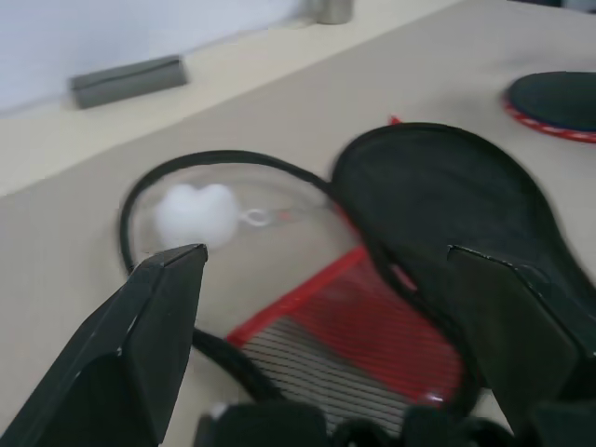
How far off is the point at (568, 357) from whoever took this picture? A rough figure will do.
60 millimeters
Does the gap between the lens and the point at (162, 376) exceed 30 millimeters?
yes
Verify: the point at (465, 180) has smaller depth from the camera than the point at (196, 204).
no
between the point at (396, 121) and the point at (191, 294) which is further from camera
the point at (396, 121)
